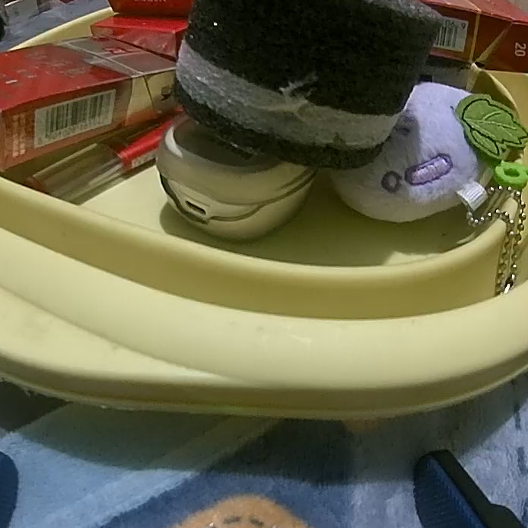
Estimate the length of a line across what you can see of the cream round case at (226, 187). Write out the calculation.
Real size ≈ 4.2 cm
Edge pixels: (155, 158), (294, 216)
Size in the image = √((294 - 155)² + (216 - 158)²) = 151 px
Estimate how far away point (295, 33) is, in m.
0.080
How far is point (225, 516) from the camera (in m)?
0.096
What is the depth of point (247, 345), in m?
0.078
